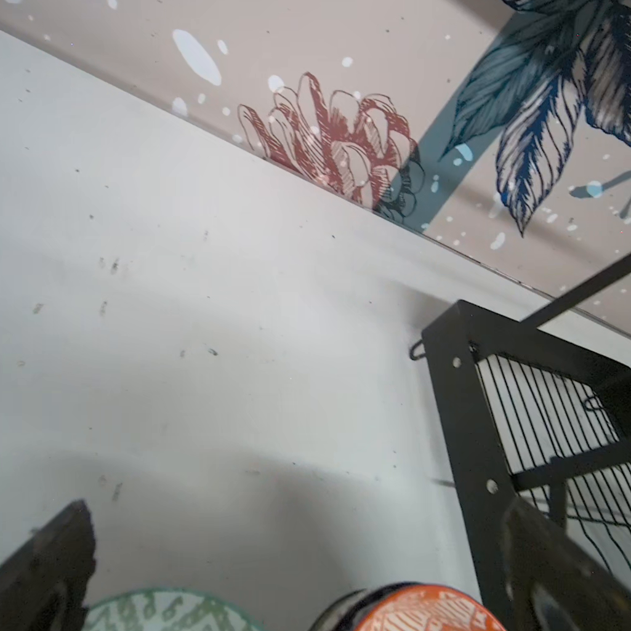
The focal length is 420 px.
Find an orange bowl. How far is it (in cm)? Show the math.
Pixel: (423, 625)
Endpoints: (317, 620), (498, 620)
Size in the image = 498 - 317 = 181 px
True size ~ 7.8 cm
Depth = focal length * true size / size in the image = 420 * 7.8 / 181 = 18.1 cm
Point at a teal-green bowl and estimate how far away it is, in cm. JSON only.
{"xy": [166, 629], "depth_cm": 14.3}
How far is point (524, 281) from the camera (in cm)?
67.7
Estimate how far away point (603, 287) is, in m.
0.27
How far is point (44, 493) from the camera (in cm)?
22.2
